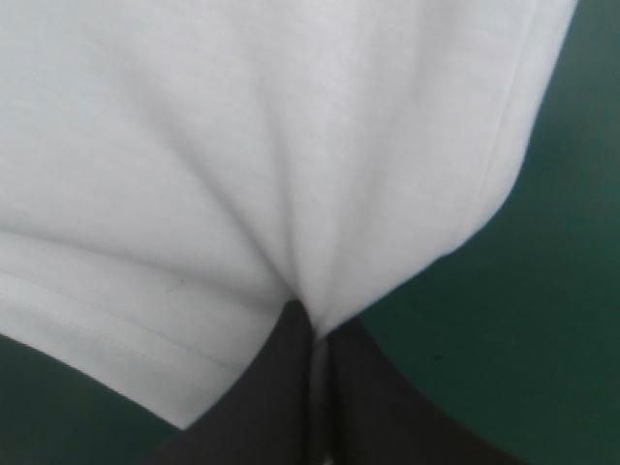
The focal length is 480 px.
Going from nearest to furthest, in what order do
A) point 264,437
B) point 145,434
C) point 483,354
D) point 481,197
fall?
point 264,437
point 481,197
point 483,354
point 145,434

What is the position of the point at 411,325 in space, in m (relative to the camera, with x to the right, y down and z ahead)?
(0.035, 0.040, 0.165)

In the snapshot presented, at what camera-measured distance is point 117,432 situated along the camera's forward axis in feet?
0.728

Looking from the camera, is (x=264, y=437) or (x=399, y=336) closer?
(x=264, y=437)

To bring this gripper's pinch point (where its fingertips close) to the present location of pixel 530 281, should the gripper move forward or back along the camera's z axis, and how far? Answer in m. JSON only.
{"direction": "forward", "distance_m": 0.027}

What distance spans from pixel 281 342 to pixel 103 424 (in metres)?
0.170

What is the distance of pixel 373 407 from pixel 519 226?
90mm

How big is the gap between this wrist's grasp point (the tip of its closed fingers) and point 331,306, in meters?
0.012

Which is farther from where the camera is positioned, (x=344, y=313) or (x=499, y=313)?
(x=499, y=313)

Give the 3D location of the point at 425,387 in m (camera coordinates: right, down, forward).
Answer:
(0.042, 0.065, 0.176)

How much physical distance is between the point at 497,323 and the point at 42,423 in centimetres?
21.4

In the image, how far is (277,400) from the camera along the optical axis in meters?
0.076

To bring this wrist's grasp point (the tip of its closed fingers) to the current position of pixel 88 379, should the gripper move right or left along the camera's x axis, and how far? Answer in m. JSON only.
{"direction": "left", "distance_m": 0.097}

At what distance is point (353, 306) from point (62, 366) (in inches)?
6.11

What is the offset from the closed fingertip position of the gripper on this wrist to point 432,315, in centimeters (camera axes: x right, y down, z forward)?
(4.0, 0.3, 4.0)

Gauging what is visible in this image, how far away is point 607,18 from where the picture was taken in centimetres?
11.5

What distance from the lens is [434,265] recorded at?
15.4 centimetres

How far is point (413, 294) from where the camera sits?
0.160 meters

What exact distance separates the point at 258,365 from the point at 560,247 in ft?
0.332

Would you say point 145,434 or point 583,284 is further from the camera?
point 145,434

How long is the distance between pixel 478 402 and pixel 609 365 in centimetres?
4.5

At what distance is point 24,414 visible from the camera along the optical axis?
0.231 m

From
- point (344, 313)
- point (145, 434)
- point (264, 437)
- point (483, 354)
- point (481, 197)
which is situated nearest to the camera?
point (264, 437)

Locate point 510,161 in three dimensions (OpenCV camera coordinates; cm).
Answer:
(5.5, -1.3, 13.2)

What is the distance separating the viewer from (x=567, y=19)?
11.9 centimetres

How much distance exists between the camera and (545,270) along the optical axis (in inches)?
5.77

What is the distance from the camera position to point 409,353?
17.1cm
